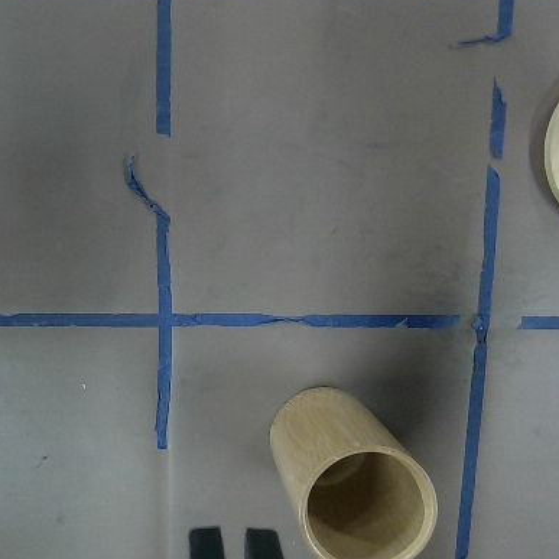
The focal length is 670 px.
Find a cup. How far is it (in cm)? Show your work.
Pixel: (361, 499)
Endpoints: (279, 413), (412, 558)
Size in the image = sqrt((412 - 279)**2 + (558 - 413)**2) = 197 px
Actual size ~ 13.7 cm
Depth = focal length * actual size / size in the image = 670 * 13.7 / 197 = 46.6 cm
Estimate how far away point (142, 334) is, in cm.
50.0
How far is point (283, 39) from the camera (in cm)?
46.2
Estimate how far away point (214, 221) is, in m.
0.485
